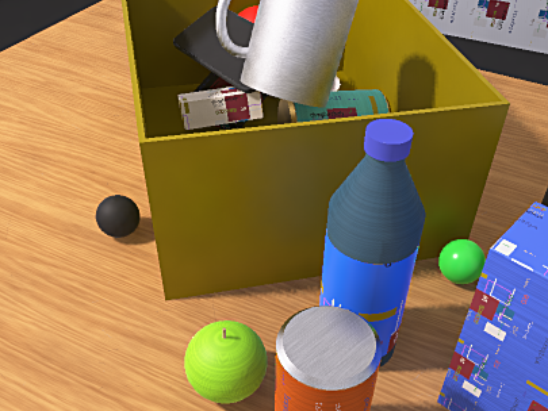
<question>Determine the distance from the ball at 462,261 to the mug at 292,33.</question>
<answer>roughly 25.5 centimetres</answer>
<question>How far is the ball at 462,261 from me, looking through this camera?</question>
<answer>Roughly 55.2 centimetres.</answer>
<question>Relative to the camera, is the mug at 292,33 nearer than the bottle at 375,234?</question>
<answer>no</answer>
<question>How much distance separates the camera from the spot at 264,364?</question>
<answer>Roughly 46.0 centimetres from the viewpoint.</answer>
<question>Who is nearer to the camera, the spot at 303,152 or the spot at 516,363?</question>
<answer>The spot at 516,363 is nearer.</answer>
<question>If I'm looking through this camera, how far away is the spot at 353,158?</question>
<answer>50.6 centimetres or so.</answer>
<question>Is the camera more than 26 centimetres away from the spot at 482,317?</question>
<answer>yes</answer>
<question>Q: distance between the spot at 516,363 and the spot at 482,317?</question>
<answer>Straight line: 3.9 centimetres.</answer>
